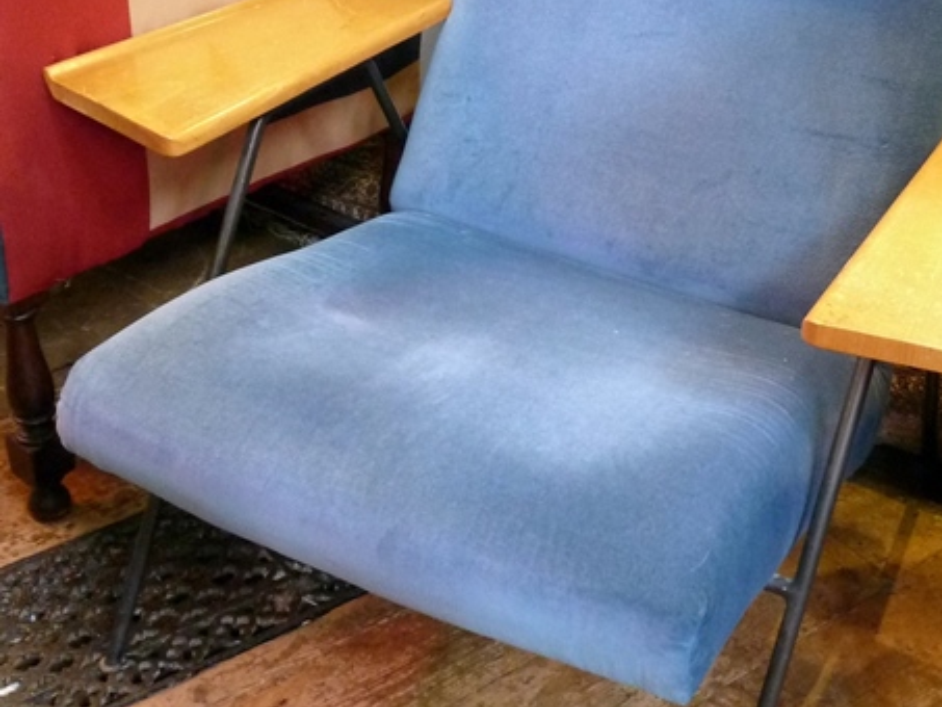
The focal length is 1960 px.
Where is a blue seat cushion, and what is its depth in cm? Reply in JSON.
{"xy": [479, 439], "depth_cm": 130.9}
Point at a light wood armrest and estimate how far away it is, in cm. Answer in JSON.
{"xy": [242, 57], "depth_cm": 160.6}
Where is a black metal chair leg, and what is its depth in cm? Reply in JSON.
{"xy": [776, 672], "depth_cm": 136.3}
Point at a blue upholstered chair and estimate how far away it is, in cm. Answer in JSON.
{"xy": [653, 88], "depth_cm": 161.2}
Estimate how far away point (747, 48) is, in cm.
159.4
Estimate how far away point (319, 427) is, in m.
1.321
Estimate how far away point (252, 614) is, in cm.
165.0
